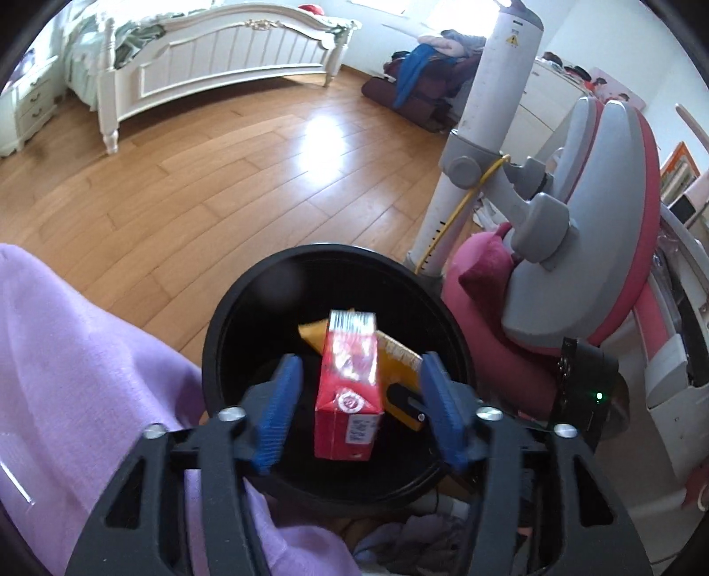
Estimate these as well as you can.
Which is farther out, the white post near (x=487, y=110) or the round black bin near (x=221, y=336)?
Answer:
The white post is farther.
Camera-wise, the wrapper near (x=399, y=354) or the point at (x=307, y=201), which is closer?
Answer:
That's the wrapper near (x=399, y=354).
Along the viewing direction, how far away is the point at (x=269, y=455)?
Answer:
74 mm.
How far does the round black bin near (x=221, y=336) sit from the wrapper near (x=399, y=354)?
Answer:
~144 mm
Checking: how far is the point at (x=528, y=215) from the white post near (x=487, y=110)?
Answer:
Straight line: 168 mm.
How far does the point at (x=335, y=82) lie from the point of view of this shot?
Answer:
About 2000 mm from the camera.
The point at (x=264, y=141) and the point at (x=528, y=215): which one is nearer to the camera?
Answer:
It looks like the point at (x=528, y=215) is nearer.
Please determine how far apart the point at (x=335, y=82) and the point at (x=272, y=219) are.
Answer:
Approximately 2095 mm.
